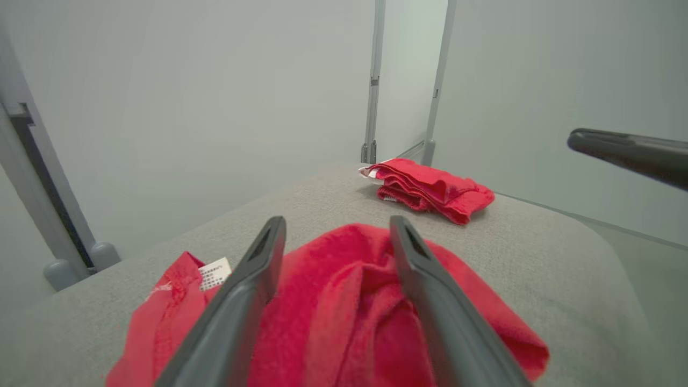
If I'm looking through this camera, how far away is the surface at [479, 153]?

1064 millimetres

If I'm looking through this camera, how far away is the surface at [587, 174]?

888 millimetres

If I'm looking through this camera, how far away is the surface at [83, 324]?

205 millimetres

